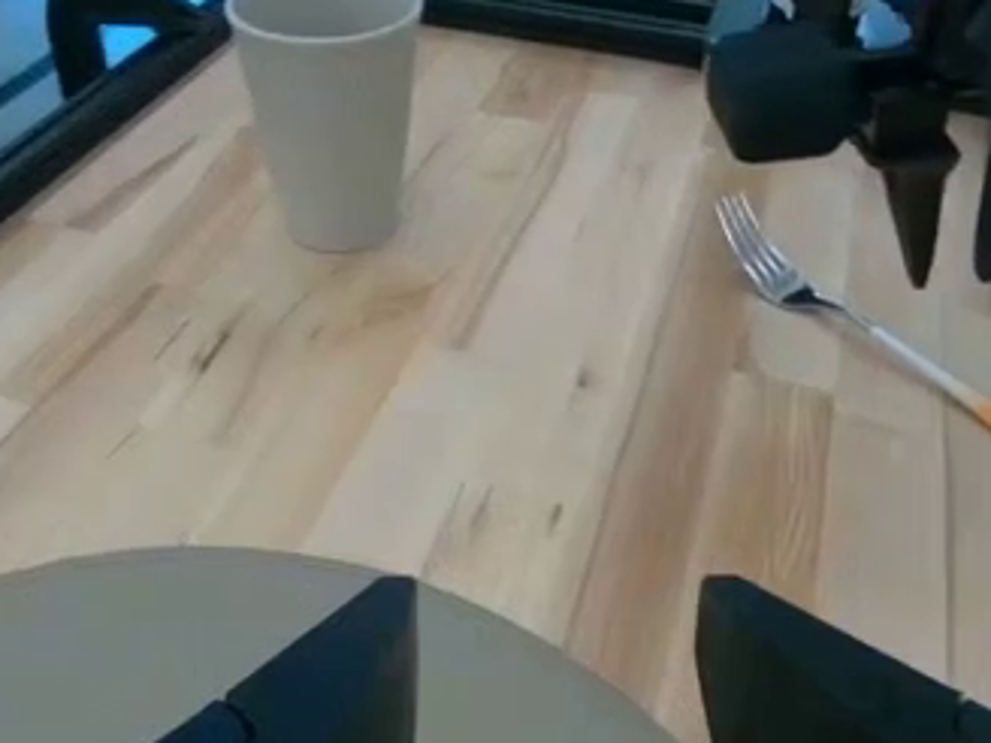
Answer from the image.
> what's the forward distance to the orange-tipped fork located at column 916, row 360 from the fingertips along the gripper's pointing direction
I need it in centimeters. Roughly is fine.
32 cm
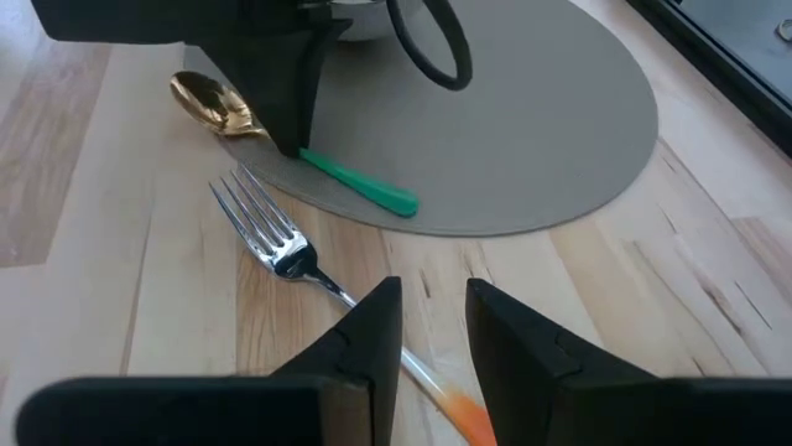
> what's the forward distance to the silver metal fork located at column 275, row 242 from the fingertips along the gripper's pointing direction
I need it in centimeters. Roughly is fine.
10 cm
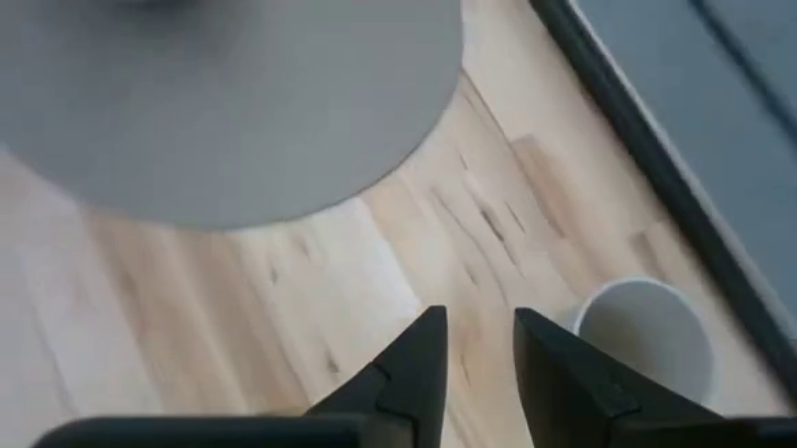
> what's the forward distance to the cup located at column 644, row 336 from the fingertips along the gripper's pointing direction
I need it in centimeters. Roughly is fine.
14 cm
